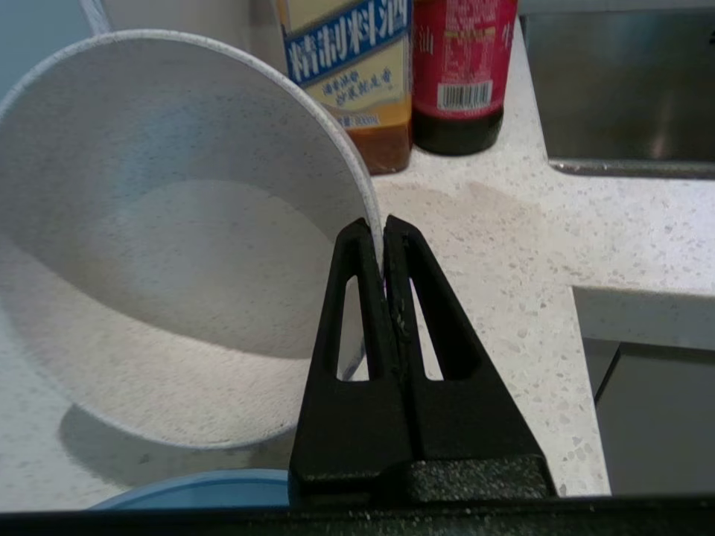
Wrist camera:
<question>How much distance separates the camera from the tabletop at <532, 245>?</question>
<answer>26.3 cm</answer>
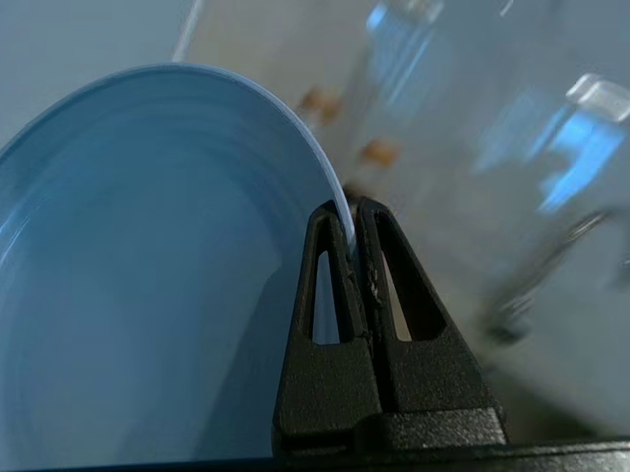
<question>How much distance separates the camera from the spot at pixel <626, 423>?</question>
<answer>74.8 cm</answer>
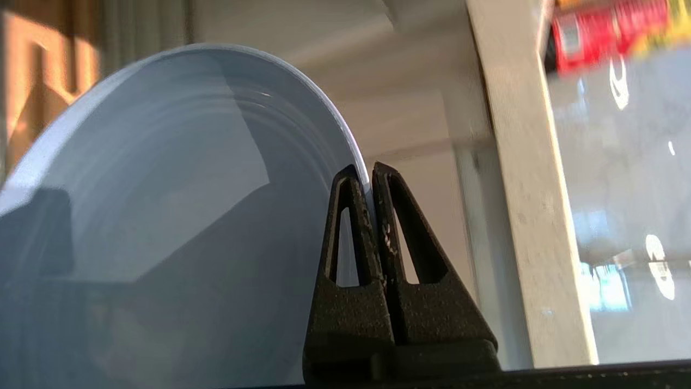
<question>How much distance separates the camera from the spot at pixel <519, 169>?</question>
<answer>26.2 cm</answer>
